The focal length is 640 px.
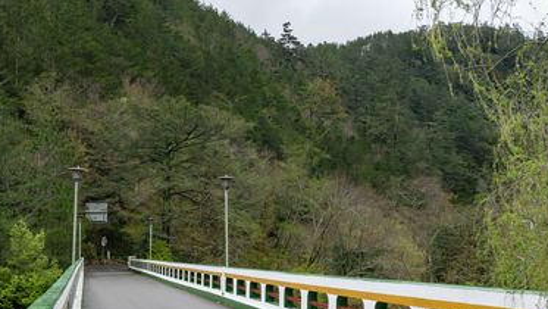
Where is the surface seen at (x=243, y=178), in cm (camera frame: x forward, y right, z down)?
(5638, -273, 216)

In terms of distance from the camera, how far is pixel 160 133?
57496mm

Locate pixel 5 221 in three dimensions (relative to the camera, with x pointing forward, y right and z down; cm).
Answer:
(3862, -1635, 407)

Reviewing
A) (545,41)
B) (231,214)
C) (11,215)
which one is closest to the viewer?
(545,41)

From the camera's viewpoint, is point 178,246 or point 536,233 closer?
point 536,233

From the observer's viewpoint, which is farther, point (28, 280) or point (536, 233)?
point (28, 280)

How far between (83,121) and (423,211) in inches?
1343

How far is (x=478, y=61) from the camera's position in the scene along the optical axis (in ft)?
19.8

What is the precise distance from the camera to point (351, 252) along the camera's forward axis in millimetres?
46432

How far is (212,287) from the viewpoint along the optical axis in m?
21.6

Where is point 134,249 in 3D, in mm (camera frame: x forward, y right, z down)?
(62434, -13733, 9337)

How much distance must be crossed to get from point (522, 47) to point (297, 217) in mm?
51681

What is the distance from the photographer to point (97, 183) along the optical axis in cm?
6177

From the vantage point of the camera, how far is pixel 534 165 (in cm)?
666

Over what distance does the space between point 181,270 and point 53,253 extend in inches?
795

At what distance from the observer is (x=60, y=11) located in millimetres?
77834

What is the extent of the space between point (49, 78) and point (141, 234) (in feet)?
66.0

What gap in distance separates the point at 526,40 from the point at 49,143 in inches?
2167

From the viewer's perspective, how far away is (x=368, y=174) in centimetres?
7976

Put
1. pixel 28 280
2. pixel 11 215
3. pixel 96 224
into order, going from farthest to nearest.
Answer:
pixel 96 224
pixel 11 215
pixel 28 280

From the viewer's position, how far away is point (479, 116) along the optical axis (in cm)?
809

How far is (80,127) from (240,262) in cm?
2325

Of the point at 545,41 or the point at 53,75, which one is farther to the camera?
the point at 53,75
